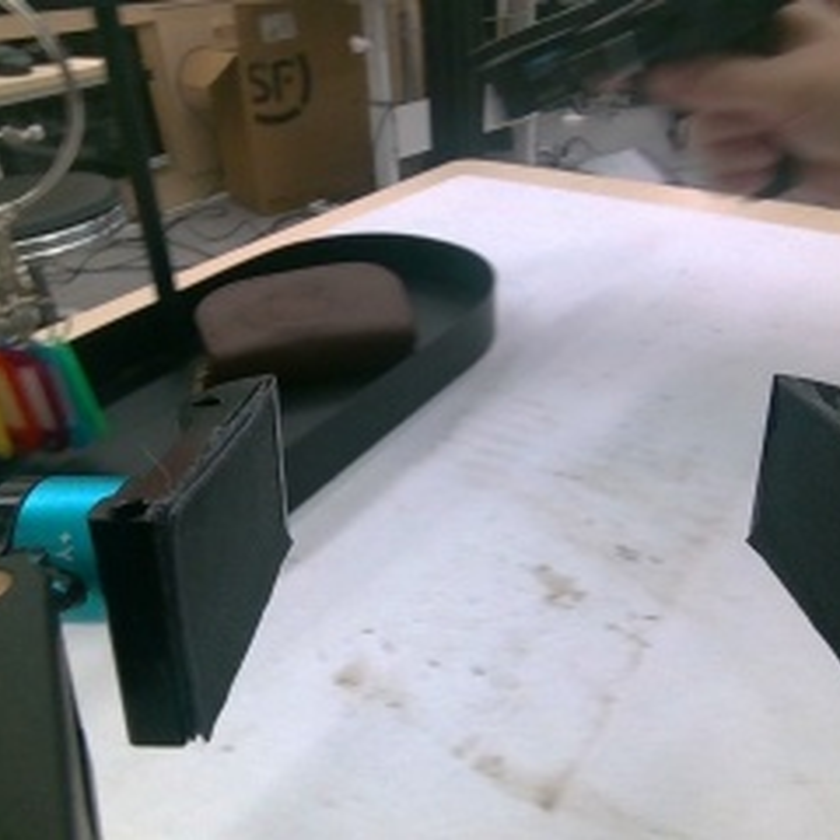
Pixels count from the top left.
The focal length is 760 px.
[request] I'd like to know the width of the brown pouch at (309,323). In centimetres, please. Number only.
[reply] 10.1
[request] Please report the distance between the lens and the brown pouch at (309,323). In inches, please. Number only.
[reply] 14.7
